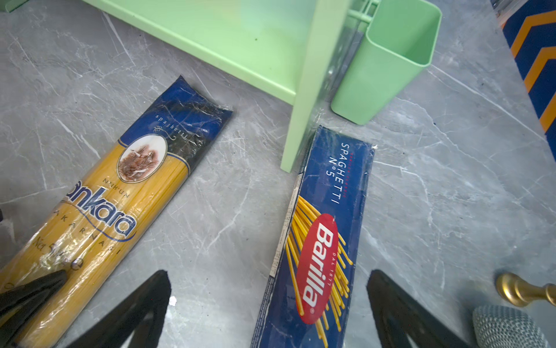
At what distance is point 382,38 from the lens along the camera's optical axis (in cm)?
23.8

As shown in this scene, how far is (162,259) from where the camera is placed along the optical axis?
0.200 m

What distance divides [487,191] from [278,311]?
29.3cm

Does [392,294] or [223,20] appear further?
[223,20]

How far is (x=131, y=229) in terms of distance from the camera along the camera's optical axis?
0.608ft

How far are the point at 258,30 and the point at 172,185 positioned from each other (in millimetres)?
157

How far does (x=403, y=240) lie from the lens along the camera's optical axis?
22.0 centimetres

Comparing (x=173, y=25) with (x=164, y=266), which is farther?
(x=164, y=266)

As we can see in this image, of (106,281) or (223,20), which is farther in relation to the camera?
(106,281)

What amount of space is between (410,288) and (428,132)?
7.65 inches

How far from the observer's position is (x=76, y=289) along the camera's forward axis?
0.170m

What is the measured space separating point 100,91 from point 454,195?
0.477m

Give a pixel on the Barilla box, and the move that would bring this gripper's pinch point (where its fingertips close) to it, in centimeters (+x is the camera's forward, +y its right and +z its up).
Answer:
(325, 241), offset (8.0, 4.9, -1.1)

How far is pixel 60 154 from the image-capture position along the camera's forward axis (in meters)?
0.231

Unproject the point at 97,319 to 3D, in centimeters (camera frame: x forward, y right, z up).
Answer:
(18.2, -16.2, -13.2)

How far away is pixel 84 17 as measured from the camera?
0.308 m

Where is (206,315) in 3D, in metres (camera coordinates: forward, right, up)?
(0.185, -0.061, -0.131)

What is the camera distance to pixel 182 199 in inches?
8.71
